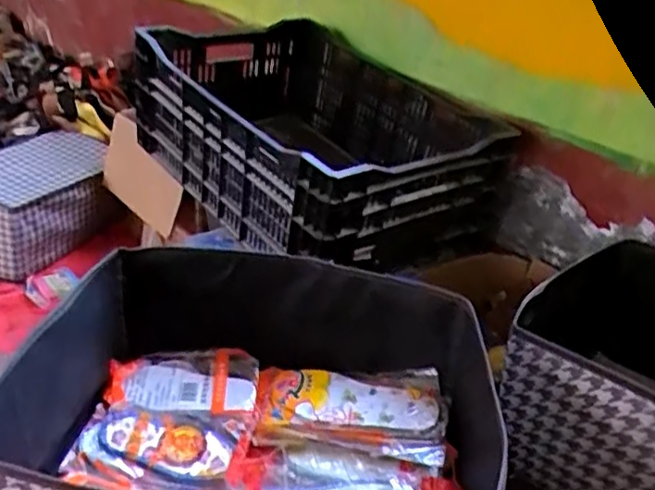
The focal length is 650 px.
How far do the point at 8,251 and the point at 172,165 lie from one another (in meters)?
0.532

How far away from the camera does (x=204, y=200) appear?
1144 millimetres

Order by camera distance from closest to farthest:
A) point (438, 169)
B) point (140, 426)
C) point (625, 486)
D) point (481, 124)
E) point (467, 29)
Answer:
point (625, 486)
point (140, 426)
point (438, 169)
point (481, 124)
point (467, 29)

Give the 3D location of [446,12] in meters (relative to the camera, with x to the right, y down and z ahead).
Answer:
(0.217, -0.425, 1.183)

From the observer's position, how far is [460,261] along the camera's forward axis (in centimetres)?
109.8

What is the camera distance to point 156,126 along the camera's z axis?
1.179 meters

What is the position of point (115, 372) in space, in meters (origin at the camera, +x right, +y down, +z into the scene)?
(-0.245, 0.147, 0.749)

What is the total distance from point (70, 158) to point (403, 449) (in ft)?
4.200

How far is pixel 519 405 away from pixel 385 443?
0.480 ft

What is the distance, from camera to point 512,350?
662 mm

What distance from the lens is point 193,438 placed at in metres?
0.690

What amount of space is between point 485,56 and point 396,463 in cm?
82.7

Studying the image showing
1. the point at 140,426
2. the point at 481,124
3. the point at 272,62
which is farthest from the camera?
the point at 272,62

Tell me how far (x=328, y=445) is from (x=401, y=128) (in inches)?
27.74

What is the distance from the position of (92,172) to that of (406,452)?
46.98 inches

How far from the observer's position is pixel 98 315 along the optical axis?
72.4cm

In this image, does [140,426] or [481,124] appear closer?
[140,426]

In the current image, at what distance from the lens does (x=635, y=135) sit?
986mm

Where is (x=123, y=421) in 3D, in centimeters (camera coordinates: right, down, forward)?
(-22.0, 19.0, 69.8)

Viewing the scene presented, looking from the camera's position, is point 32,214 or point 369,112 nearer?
point 369,112

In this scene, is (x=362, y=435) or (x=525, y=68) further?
(x=525, y=68)

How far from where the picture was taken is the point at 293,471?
0.661m

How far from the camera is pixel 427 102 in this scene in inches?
46.84
